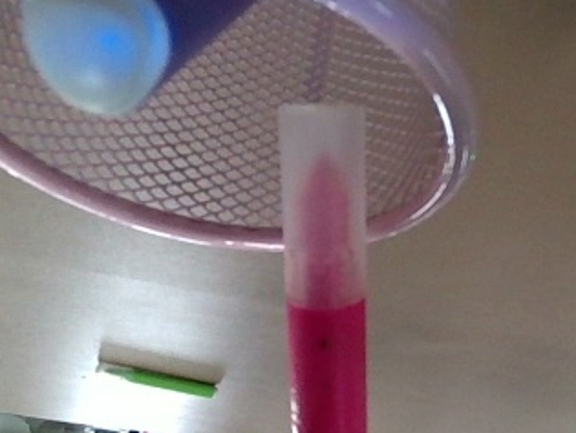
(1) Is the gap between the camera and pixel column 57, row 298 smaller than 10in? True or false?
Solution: false
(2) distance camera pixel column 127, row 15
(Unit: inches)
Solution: about 2.9in
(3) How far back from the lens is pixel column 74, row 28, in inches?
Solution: about 2.9in
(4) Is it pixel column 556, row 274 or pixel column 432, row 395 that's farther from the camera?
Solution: pixel column 432, row 395
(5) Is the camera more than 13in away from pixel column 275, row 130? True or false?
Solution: false
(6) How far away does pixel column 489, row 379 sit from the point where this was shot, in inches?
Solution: about 24.4in
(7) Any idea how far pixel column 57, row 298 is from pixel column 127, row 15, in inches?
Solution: about 20.1in
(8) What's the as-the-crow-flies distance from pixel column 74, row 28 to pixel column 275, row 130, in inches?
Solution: about 3.5in
